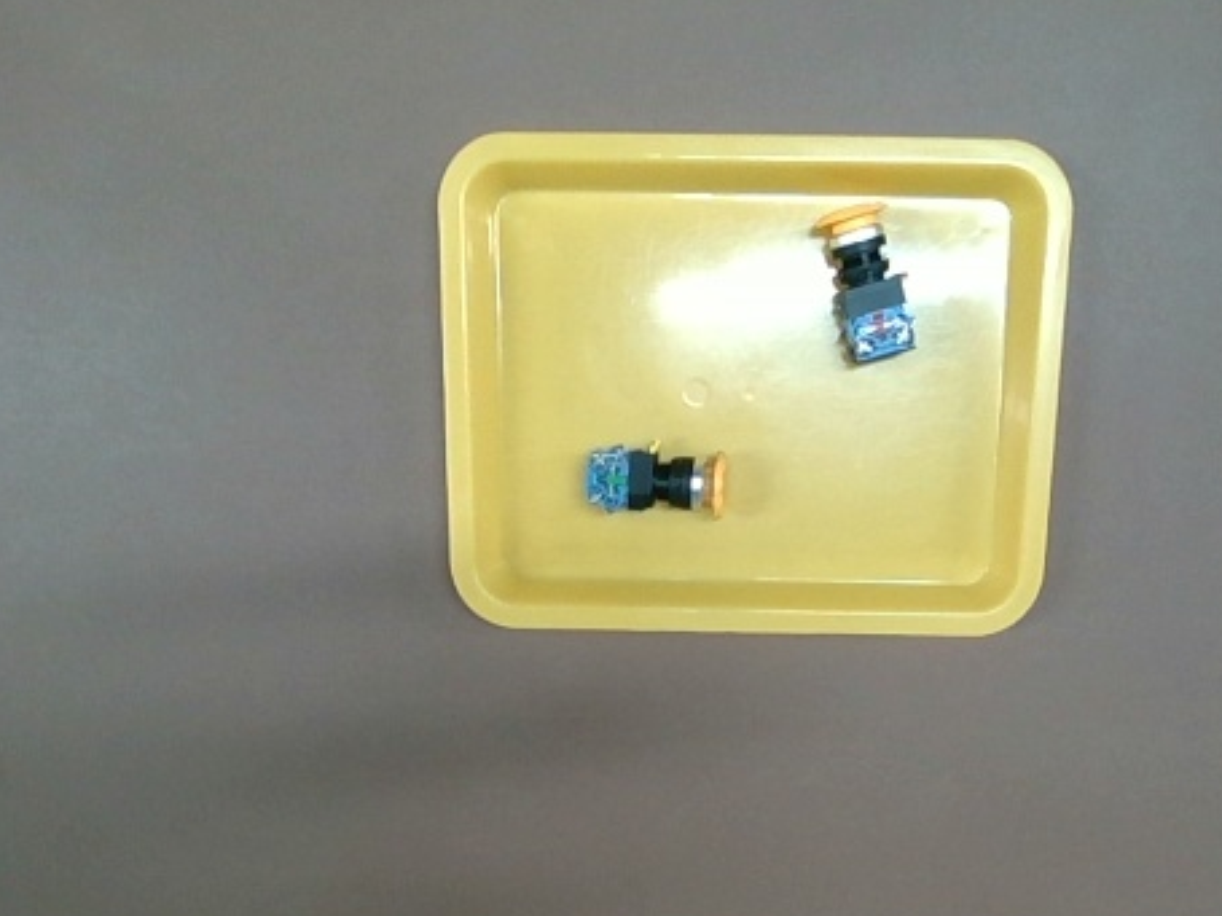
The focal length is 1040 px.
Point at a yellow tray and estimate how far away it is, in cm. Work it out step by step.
Position in the image: (635, 283)
Opposite edges: (447, 379), (1056, 388)
Apparent size = sqrt((1056 - 447)^2 + (388 - 379)^2) = 609 px
True size: about 33.0 cm
Depth = focal length * true size / apparent size = 1040 * 33.0 / 609 = 56.4 cm
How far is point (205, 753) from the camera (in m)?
0.637
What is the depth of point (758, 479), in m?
0.596
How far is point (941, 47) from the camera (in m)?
0.545
